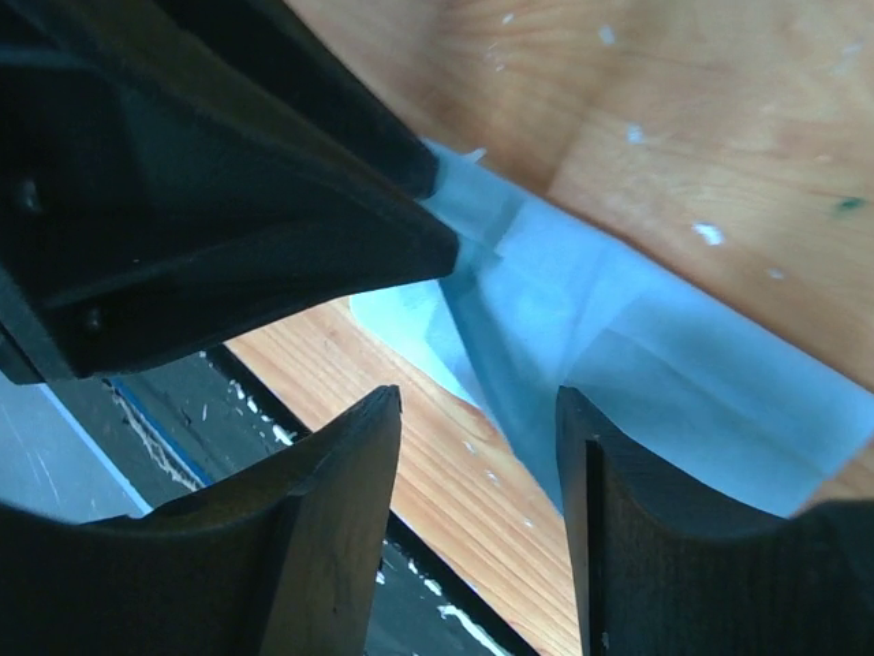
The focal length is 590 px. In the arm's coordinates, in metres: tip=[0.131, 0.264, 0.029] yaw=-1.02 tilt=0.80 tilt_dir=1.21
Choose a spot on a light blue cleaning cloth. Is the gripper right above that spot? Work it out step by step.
Light blue cleaning cloth: pixel (555, 310)
Spot straight below the gripper: (502, 386)
Offset right in the picture ≈ 0.016 m
Offset up in the picture ≈ 0.023 m
Picture right, in the arm's axes = (cos(yaw), sin(yaw)) = (cos(-1.02), sin(-1.02)) = (0.523, -0.852)
Picture up, in the arm's axes = (-sin(yaw), cos(yaw)) = (0.852, 0.523)
Move = offset right · picture right + offset up · picture up = 0.016 · (0.523, -0.852) + 0.023 · (0.852, 0.523) = (0.028, -0.002) m
Goal = tip + move = (0.131, 0.264) + (0.028, -0.002) = (0.159, 0.262) m
Distance to move = √(0.028² + (-0.002)²) = 0.028 m
Lined up (within 0.02 m)? 0.028 ≥ 0.02, so no
